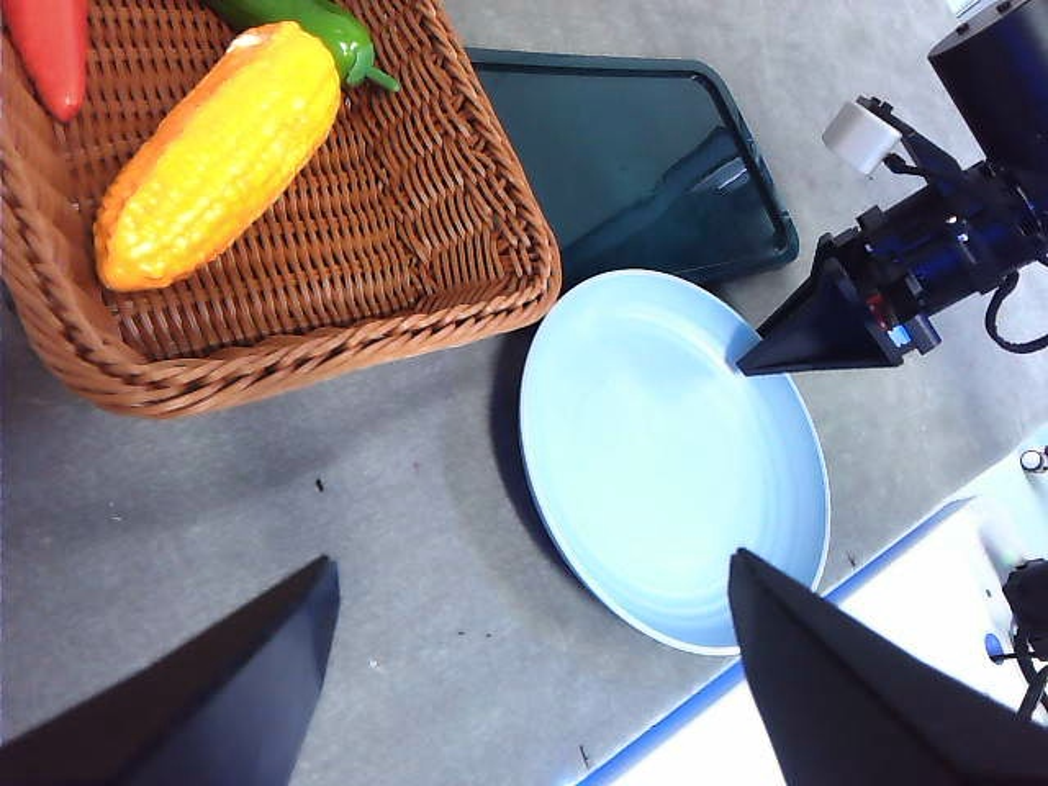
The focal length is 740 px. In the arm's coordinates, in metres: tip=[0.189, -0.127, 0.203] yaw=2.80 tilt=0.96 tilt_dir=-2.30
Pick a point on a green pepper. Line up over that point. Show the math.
Green pepper: at (316, 27)
Spot straight below the gripper: (293, 701)
Gap right in the image ≈ -0.043 m (as if seen from straight overhead; perspective puts the point's pixel right of the landing spot)
Gap up in the image ≈ 0.259 m
Image right, in the arm's axes = (cos(yaw), sin(yaw)) = (cos(2.80), sin(2.80)) = (-0.942, 0.335)
Image up, in the arm's axes = (-sin(yaw), cos(yaw)) = (-0.335, -0.942)
Move = gap right × image right + gap up × image up = -0.043 × (-0.942, 0.335) + 0.259 × (-0.335, -0.942) = (-0.046, -0.258) m
Goal = tip + move = (0.189, -0.127) + (-0.046, -0.258) = (0.143, -0.385) m
Distance to move = √((-0.046)² + (-0.258)²) = 0.262 m
Lined up before the move (within 0.02 m)? 0.262 ≥ 0.02, so no
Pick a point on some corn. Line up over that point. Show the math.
Corn: at (218, 156)
Spot straight below the gripper: (293, 701)
Gap right in the image ≈ -0.066 m
Gap up in the image ≈ 0.169 m
Image right, in the arm's axes = (cos(yaw), sin(yaw)) = (cos(2.80), sin(2.80)) = (-0.942, 0.335)
Image up, in the arm's axes = (-sin(yaw), cos(yaw)) = (-0.335, -0.942)
Move = gap right × image right + gap up × image up = -0.066 × (-0.942, 0.335) + 0.169 × (-0.335, -0.942) = (0.006, -0.181) m
Goal = tip + move = (0.189, -0.127) + (0.006, -0.181) = (0.195, -0.308) m
Distance to move = √(0.006² + (-0.181)²) = 0.181 m
Lined up before the move (within 0.02 m)? 0.181 ≥ 0.02, so no
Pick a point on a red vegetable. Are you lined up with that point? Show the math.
Red vegetable: at (49, 49)
Spot straight below the gripper: (293, 701)
Gap right in the image ≈ -0.130 m
Gap up in the image ≈ 0.208 m
Image right, in the arm's axes = (cos(yaw), sin(yaw)) = (cos(2.80), sin(2.80)) = (-0.942, 0.335)
Image up, in the arm's axes = (-sin(yaw), cos(yaw)) = (-0.335, -0.942)
Move = gap right × image right + gap up × image up = -0.130 × (-0.942, 0.335) + 0.208 × (-0.335, -0.942) = (0.053, -0.239) m
Goal = tip + move = (0.189, -0.127) + (0.053, -0.239) = (0.242, -0.366) m
Distance to move = √(0.053² + (-0.239)²) = 0.245 m
Lined up (within 0.02 m)? 0.245 ≥ 0.02, so no
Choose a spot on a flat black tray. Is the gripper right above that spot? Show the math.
Flat black tray: at (641, 156)
Spot straight below the gripper: (293, 701)
Gap right in the image ≈ 0.166 m
Gap up in the image ≈ 0.331 m
Image right, in the arm's axes = (cos(yaw), sin(yaw)) = (cos(2.80), sin(2.80)) = (-0.942, 0.335)
Image up, in the arm's axes = (-sin(yaw), cos(yaw)) = (-0.335, -0.942)
Move = gap right × image right + gap up × image up = 0.166 × (-0.942, 0.335) + 0.331 × (-0.335, -0.942) = (-0.267, -0.256) m
Goal = tip + move = (0.189, -0.127) + (-0.267, -0.256) = (-0.078, -0.383) m
Distance to move = √((-0.267)² + (-0.256)²) = 0.370 m
Lined up (within 0.02 m)? 0.370 ≥ 0.02, so no
